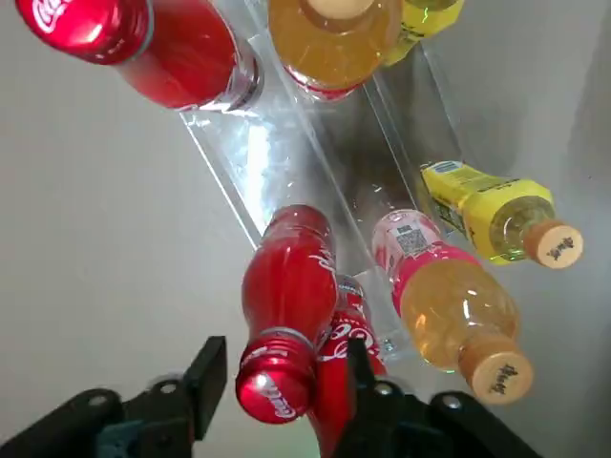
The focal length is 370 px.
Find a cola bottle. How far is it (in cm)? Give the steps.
Location: (289, 290)
Edge pixels: (243, 311), (331, 317)
Size in the image = sqrt((331 - 243)**2 + (317 - 311)**2) = 88 px
Real size ~ 4.1 cm
Distance from the camera = focal length * real size / size in the image = 370 * 4.1 / 88 = 17.2 cm
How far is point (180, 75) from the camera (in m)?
0.14
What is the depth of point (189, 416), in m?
0.10
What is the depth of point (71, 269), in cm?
47.5
